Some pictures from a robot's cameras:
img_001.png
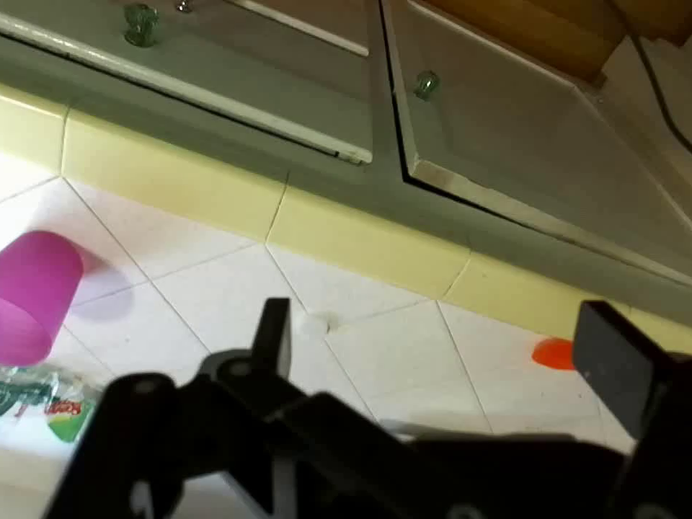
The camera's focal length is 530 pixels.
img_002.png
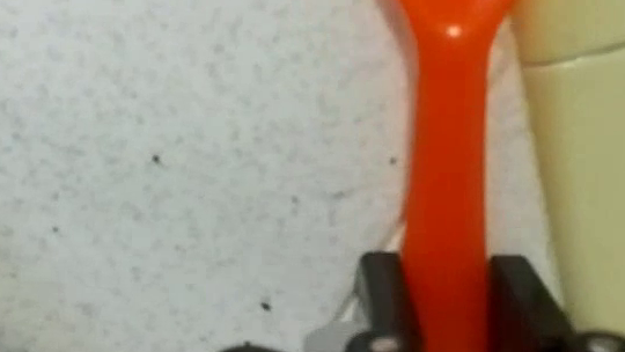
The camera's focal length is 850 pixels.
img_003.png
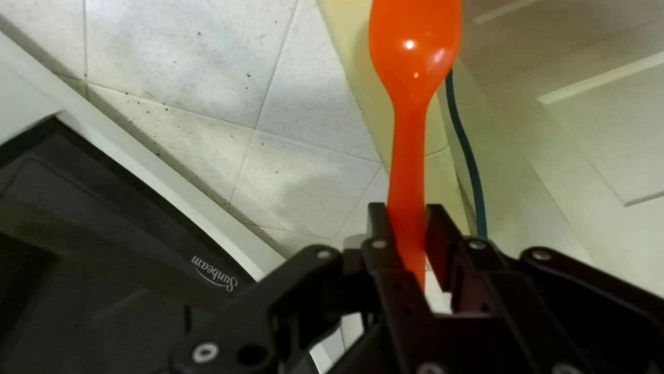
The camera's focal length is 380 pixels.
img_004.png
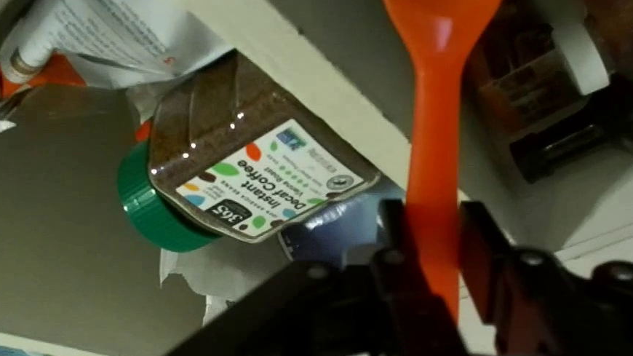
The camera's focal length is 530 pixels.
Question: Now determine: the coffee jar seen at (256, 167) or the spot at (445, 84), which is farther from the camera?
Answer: coffee jar seen at (256, 167)

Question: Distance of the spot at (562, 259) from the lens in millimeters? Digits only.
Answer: 329

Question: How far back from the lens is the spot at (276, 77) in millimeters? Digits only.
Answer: 189

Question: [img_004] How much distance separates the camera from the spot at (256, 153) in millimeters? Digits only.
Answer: 229

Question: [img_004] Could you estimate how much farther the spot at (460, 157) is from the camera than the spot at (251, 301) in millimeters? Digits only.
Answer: 179

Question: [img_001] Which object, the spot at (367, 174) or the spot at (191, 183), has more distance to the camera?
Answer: spot at (367, 174)

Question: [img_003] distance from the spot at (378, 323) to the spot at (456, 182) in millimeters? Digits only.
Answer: 274

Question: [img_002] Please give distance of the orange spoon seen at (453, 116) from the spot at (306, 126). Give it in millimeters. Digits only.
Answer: 28

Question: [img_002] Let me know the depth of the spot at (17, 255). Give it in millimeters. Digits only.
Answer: 174

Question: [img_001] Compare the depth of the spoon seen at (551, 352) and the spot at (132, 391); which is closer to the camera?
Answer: spot at (132, 391)

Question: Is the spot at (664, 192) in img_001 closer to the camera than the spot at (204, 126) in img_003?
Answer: No.

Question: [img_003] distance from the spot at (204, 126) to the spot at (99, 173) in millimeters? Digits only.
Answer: 78

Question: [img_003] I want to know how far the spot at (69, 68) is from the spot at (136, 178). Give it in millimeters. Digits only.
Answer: 79

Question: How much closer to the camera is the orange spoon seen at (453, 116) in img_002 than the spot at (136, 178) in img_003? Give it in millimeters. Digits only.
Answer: 88

